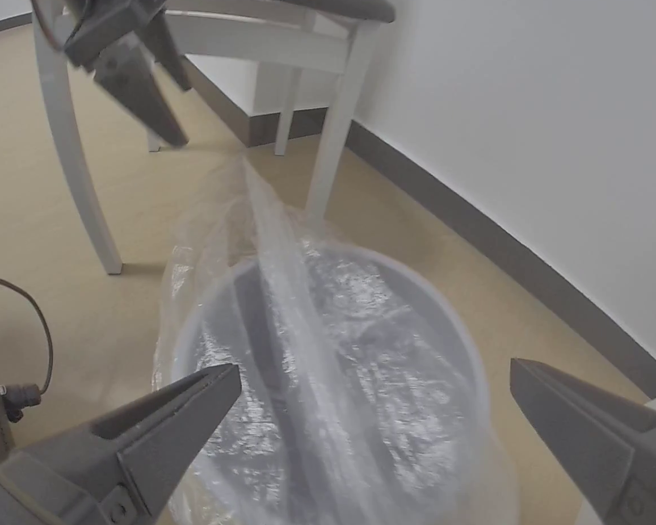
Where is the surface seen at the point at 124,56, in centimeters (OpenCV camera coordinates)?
(-11.2, -10.2, 11.6)

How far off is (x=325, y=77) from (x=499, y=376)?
0.85 metres

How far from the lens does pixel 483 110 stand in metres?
0.52

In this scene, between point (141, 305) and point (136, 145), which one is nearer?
point (141, 305)

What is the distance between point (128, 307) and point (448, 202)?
2.321 ft

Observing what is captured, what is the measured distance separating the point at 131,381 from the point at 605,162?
0.86 metres

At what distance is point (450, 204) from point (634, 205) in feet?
1.39

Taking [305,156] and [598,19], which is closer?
[598,19]

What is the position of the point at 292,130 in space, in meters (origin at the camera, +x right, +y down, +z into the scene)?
(-0.112, -0.382, 0.811)

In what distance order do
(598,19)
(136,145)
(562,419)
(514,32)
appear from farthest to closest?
1. (136,145)
2. (514,32)
3. (598,19)
4. (562,419)

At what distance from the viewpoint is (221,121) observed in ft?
2.67

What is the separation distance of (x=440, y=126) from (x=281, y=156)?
424 mm

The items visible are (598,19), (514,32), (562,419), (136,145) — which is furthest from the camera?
(136,145)

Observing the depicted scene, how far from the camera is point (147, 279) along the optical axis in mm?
463

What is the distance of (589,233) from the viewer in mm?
462

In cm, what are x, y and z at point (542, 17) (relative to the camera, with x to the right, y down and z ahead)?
(39.3, -45.2, 33.8)

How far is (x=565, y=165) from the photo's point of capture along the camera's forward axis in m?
0.45

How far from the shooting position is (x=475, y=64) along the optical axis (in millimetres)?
485

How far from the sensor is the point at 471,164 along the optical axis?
1.984ft

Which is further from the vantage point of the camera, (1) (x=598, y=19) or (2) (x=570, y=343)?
(2) (x=570, y=343)

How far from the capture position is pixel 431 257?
63.8cm

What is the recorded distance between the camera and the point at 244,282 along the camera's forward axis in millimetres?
238

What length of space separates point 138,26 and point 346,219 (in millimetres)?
567
